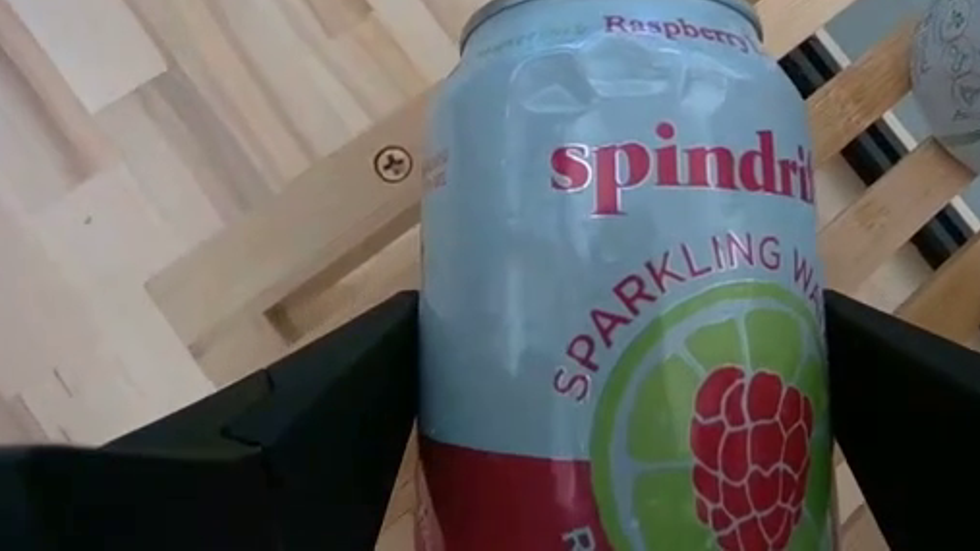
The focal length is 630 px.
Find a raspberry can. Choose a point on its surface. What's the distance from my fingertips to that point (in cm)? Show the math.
Where the fingertips would meet: pixel (622, 312), depth ≈ 10.9 cm
Raspberry can: pixel (617, 281), depth ≈ 7.5 cm
Forward = object depth − fingertip depth = 7.5 − 10.9 = -3.4 cm
Right of the fingertips ≈ -0.4 cm
Down from the fingertips ≈ -0.9 cm
Total distance = √(forward² + right² + down²) = √((-3.4)² + (-0.4)² + (-0.9)²) = 3.5 cm
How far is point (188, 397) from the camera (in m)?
0.27
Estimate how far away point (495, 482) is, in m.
0.07
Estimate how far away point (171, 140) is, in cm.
28.8
